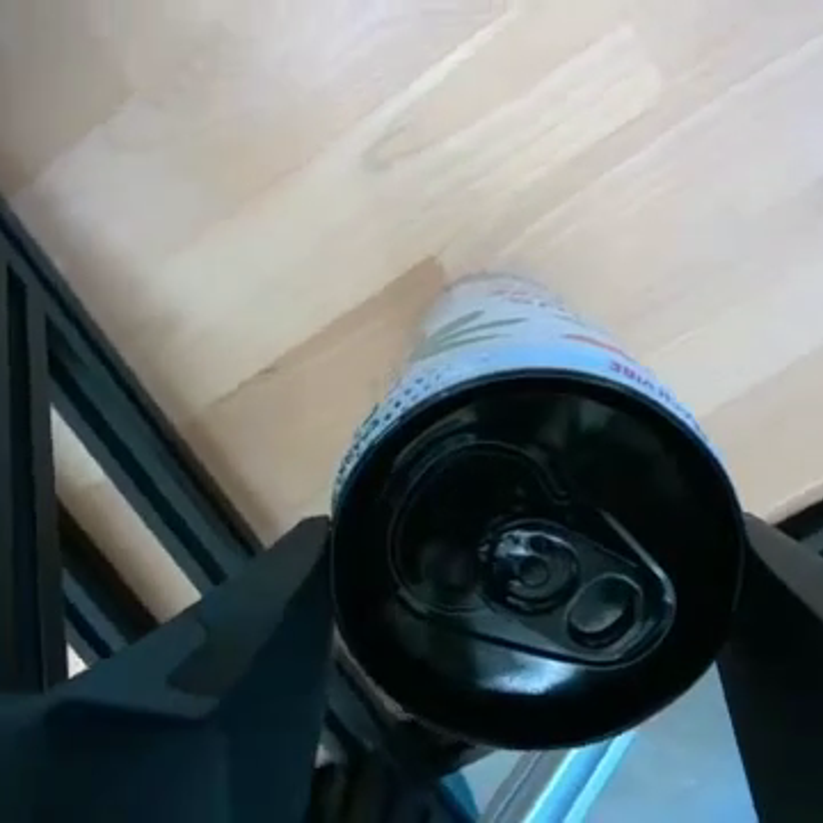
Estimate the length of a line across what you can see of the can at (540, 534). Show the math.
Physical size ≈ 5.5 cm
Edges: (425, 721), (643, 369)
Apparent size = sqrt((643 - 425)^2 + (721 - 369)^2) = 414 px
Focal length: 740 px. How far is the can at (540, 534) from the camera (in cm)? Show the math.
Distance = focal length * physical size / apparent size = 740 * 5.5 / 414 = 9.8 cm
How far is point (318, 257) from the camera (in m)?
0.243
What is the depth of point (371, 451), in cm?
9.3
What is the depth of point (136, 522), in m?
0.274
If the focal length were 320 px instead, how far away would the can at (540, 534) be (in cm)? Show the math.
Distance = focal length * physical size / apparent size = 320 * 5.5 / 414 = 4.3 cm
